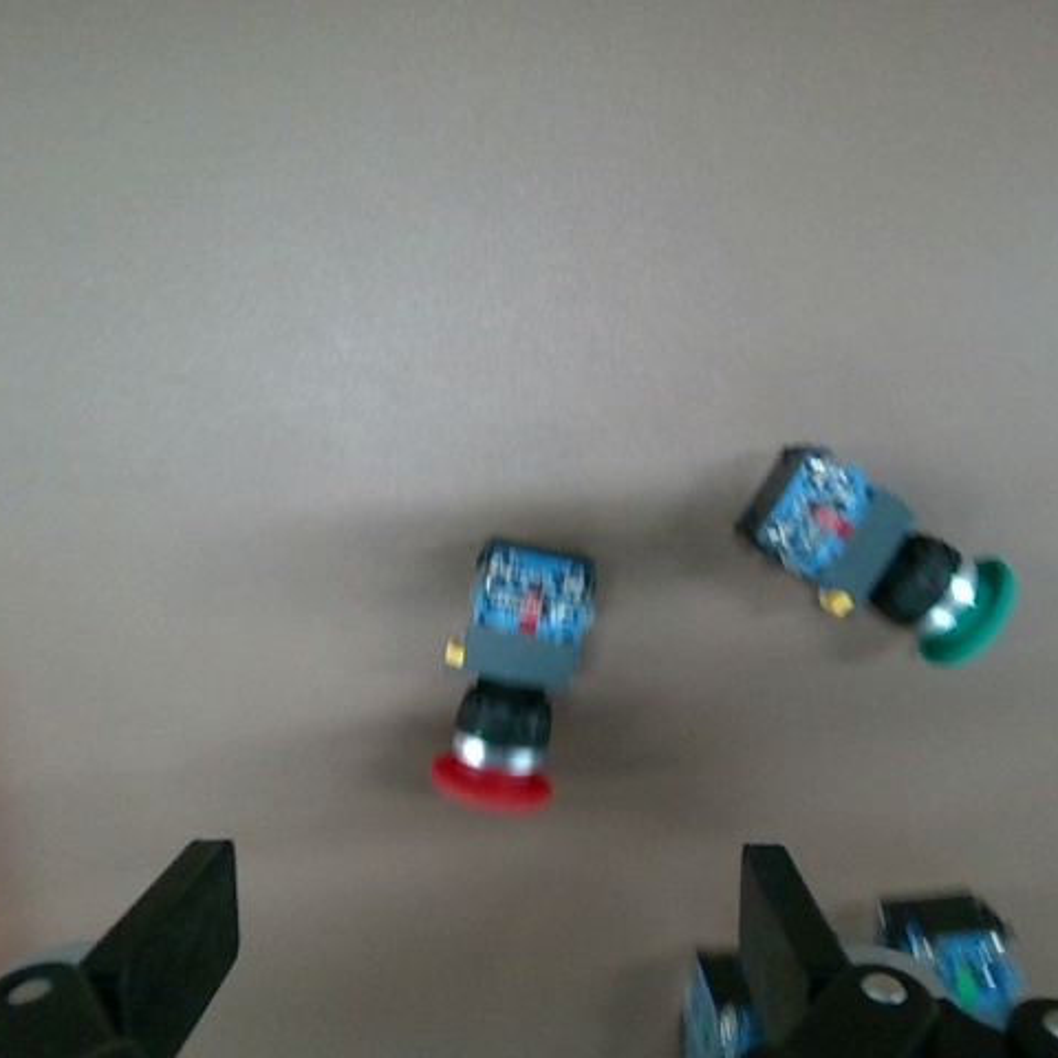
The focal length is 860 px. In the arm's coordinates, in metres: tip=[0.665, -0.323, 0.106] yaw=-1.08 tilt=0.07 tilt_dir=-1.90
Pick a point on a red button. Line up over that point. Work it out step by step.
Red button: at (512, 662)
Going straight down, the gripper lands at: (495, 705)
Offset right in the picture ≈ 0.005 m
Offset up in the picture ≈ 0.013 m
Picture right, in the arm's axes = (cos(yaw), sin(yaw)) = (cos(-1.08), sin(-1.08)) = (0.471, -0.882)
Picture up, in the arm's axes = (-sin(yaw), cos(yaw)) = (0.882, 0.471)
Move = offset right × picture right + offset up × picture up = 0.005 × (0.471, -0.882) + 0.013 × (0.882, 0.471) = (0.014, 0.002) m
Target = tip + move = (0.665, -0.323) + (0.014, 0.002) = (0.679, -0.321) m
Length of the move = √(0.014² + 0.002²) = 0.014 m
Lined up already (within 0.02 m)? 0.014 < 0.02, so yes
